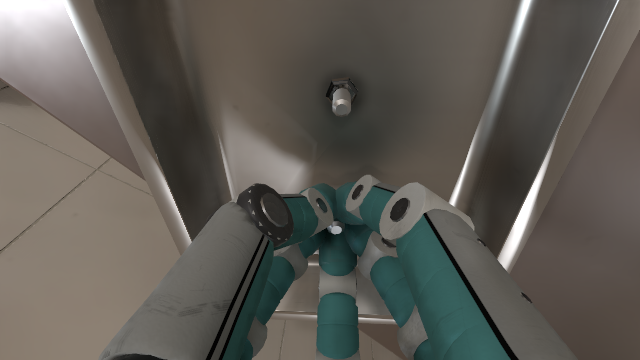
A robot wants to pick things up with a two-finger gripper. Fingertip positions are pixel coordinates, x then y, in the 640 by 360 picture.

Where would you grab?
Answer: [[303, 91], [380, 89]]

